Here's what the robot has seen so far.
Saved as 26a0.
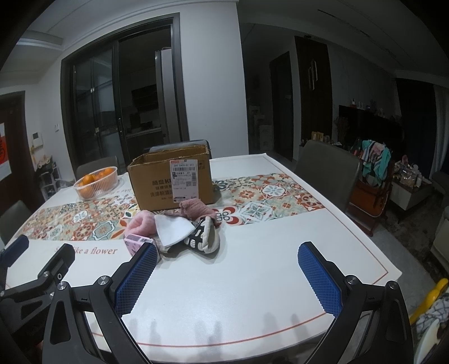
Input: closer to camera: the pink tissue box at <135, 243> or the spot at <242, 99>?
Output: the pink tissue box at <135, 243>
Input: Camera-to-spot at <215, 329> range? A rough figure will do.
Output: approx. 19 centimeters
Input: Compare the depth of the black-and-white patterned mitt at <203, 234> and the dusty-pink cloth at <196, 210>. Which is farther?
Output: the dusty-pink cloth
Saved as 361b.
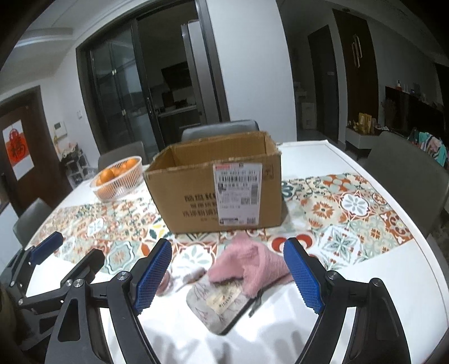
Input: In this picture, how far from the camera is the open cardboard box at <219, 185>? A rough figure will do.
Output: approx. 27 centimeters
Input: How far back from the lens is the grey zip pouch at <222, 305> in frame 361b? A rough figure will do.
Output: approx. 20 centimeters
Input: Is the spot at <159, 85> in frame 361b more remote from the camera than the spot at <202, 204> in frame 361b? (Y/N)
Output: Y
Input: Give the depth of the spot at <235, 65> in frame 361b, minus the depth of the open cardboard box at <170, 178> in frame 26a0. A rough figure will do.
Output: 67 centimeters
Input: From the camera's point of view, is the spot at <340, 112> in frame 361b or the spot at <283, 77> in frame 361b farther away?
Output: the spot at <340, 112> in frame 361b
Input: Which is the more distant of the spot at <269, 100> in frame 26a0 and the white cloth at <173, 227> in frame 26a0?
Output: the spot at <269, 100> in frame 26a0
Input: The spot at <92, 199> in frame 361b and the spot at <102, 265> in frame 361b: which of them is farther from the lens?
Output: the spot at <92, 199> in frame 361b
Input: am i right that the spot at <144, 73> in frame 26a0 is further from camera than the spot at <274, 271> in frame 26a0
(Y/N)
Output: Y
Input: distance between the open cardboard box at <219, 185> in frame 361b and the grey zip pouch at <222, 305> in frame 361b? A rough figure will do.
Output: approx. 18 centimeters
